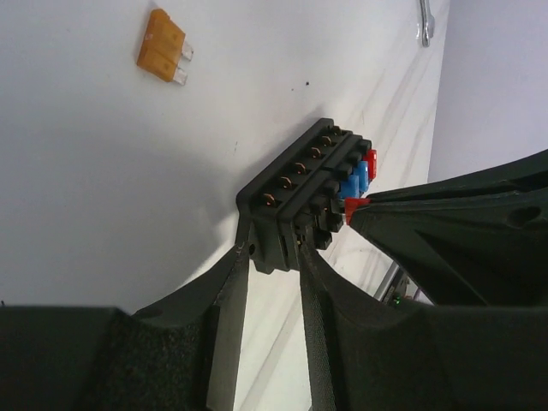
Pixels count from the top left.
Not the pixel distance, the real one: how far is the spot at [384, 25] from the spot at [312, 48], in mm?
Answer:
131 millimetres.
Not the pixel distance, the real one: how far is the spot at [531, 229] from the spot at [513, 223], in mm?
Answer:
5 millimetres.
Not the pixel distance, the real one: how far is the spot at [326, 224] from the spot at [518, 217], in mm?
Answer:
89 millimetres.
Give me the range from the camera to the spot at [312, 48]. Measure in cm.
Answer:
18.9 centimetres.
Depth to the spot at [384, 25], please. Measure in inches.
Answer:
11.0 inches.
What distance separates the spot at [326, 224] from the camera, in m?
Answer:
0.180 metres.
